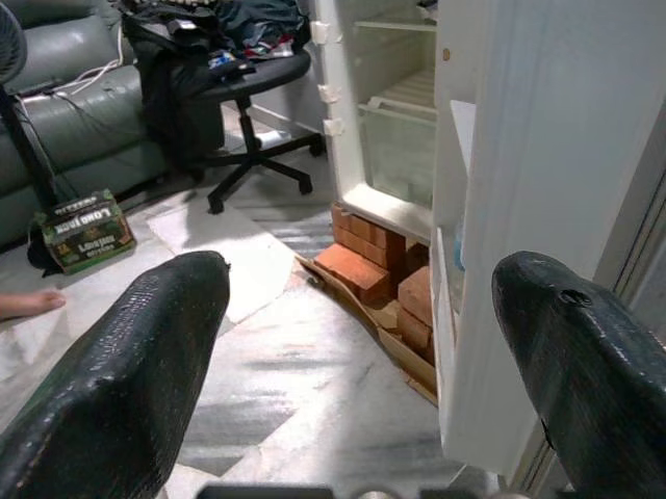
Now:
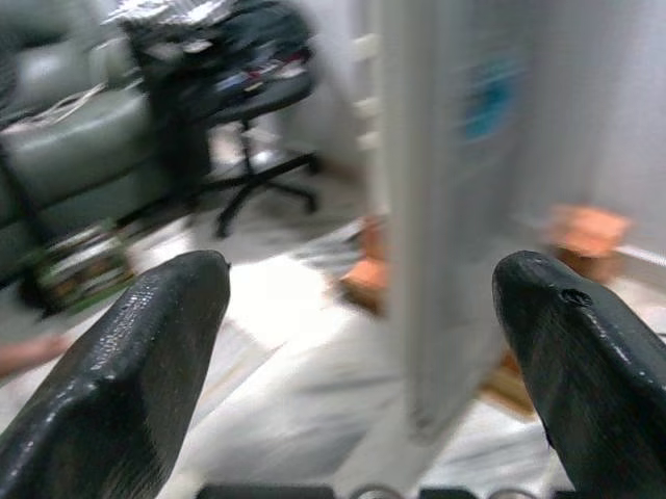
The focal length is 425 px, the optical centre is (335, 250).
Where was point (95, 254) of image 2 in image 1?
[94, 219]
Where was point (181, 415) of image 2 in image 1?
on the gripper
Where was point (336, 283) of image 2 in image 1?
[306, 265]
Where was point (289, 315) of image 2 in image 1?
[258, 291]
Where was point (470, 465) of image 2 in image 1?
[391, 453]
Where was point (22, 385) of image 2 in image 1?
[19, 332]
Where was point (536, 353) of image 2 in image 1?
on the gripper
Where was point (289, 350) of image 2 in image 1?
[249, 325]
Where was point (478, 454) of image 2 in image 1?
[400, 444]
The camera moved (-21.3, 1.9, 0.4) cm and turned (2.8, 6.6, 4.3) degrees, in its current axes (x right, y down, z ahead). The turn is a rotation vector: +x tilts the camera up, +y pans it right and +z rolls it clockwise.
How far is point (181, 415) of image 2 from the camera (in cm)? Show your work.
Same point in image 1: it moves with the camera, so can't triangulate
Estimated depth ~ 7.6 cm
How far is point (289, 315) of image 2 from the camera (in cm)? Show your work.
Same point in image 1: (258, 291)
Lens distortion: small
With the camera's turn undone = (258, 291) rotated by (-2.8, -6.6, -4.3) degrees = (210, 321)
Parallax in x = 210 - 289 = -79 px
Pixels from centre = 210 - 335 = -125 px
Depth = (focal length * move right - pixels from centre * move ahead) / parallax = (425 * (-21.3) - (-125) * 0.4) / (-79) = (-9052.5 - (-50)) / (-79) = -9002.5 / (-79) = 114.0 cm
